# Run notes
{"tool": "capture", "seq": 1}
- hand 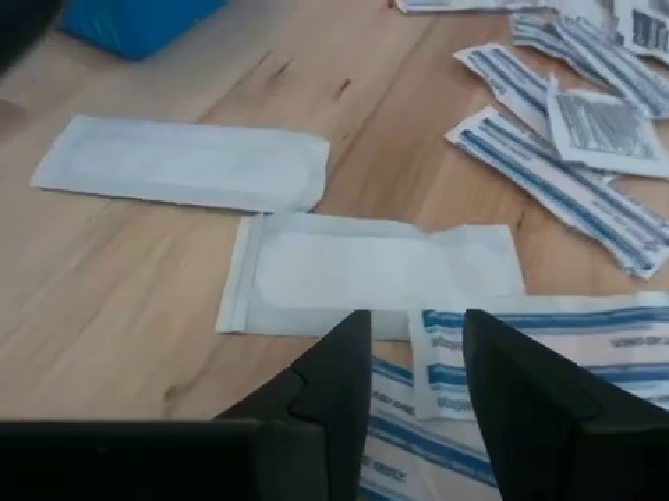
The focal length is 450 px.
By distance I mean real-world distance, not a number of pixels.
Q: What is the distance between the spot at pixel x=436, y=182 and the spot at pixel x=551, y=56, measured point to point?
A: 116 millimeters.
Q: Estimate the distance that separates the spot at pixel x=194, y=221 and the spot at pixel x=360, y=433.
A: 87 millimeters.
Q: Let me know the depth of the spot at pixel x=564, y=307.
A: 133 millimeters.
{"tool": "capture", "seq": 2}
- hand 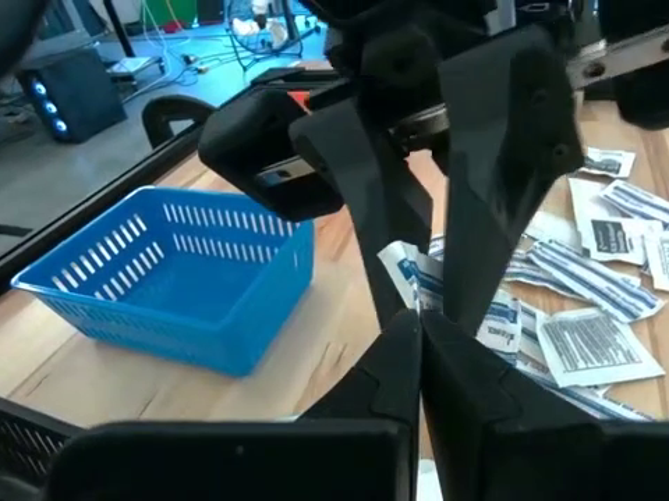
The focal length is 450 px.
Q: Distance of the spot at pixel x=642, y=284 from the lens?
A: 262 millimeters.
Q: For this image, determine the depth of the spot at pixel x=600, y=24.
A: 124 millimeters.
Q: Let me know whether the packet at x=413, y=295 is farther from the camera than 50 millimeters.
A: Yes.
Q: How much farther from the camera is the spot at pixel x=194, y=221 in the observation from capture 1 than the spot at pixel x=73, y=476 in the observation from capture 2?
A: 106 millimeters.
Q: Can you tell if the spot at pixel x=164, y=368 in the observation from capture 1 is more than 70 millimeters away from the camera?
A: Yes.
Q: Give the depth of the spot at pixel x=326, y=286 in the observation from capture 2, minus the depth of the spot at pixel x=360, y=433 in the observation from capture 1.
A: 229 millimeters.
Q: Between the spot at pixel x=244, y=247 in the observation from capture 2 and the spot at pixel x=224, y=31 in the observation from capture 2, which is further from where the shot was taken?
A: The spot at pixel x=224, y=31 in the observation from capture 2.
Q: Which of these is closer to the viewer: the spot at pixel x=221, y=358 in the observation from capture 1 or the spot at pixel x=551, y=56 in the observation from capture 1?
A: The spot at pixel x=221, y=358 in the observation from capture 1.
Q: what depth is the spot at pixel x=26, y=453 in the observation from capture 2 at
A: 219 millimeters.
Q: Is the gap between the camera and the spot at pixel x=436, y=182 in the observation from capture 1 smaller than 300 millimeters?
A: Yes.
